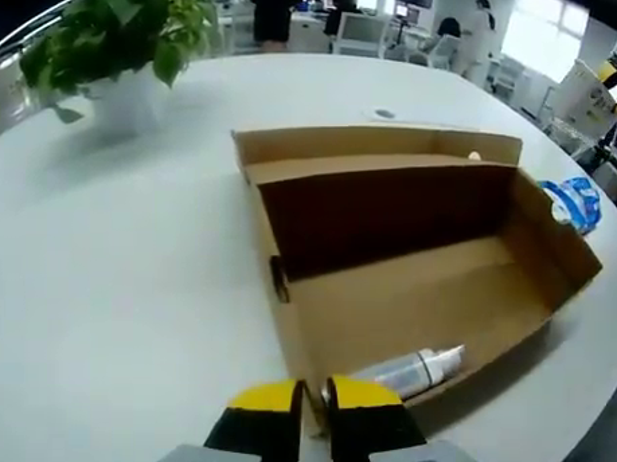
For the small white tube located at x=413, y=370 and the white table located at x=77, y=284, whose distance to the camera is larger? Reply in plain English. Measured from the camera, the farther of the small white tube located at x=413, y=370 and the white table located at x=77, y=284 is the white table.
How far is the potted plant located at x=122, y=47 beyond point x=473, y=317 as seen from the camera? Roughly is fine. Reply in plain English. The potted plant located at x=122, y=47 is more remote from the camera than point x=473, y=317 by 2 inches.
Point x=178, y=105 is how far from the camera? Roughly is fine. Reply in plain English. The photo places point x=178, y=105 at a depth of 20 inches.
Need to know how much deeper point x=182, y=215 is than point x=217, y=278. Roughly is fine. Reply in plain English. From the viewpoint, point x=182, y=215 is farther than point x=217, y=278 by approximately 2 inches.
How far back is point x=288, y=22 relative to point x=317, y=155, as seen by the camera? Roughly is fine. Reply in plain English. From the camera, point x=288, y=22 is more distant than point x=317, y=155 by 71 inches.
